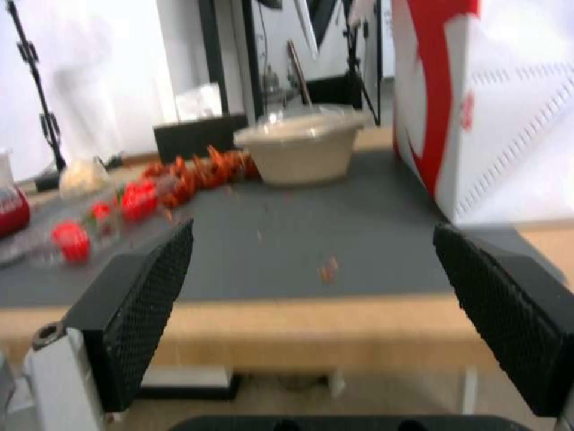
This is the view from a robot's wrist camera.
- What's the camera's distance to the point at (447, 20), in centimetres? A rough figure will do.
- 24 cm
- What's the camera's distance to the point at (489, 100), in centimetres? A rough figure will do.
- 23 cm
- What's the camera's distance to the point at (274, 26), in centimetres? A rough figure will do.
- 264 cm
